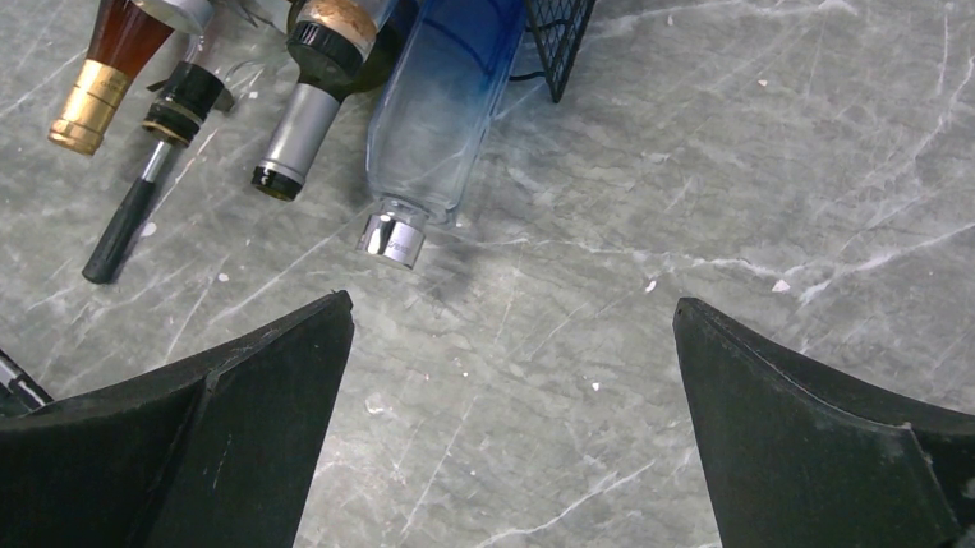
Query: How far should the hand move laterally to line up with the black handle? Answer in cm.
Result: About 30.2 centimetres left, I think.
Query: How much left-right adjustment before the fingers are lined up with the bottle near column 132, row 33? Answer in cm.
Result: About 28.3 centimetres left, I think.
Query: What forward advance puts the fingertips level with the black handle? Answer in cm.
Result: I'd say 15.4 centimetres.
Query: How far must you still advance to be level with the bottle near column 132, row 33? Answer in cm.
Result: Something like 28.4 centimetres.
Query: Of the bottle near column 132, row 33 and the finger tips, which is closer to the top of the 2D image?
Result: The bottle near column 132, row 33 is nearer the top of the 2D image than the finger tips.
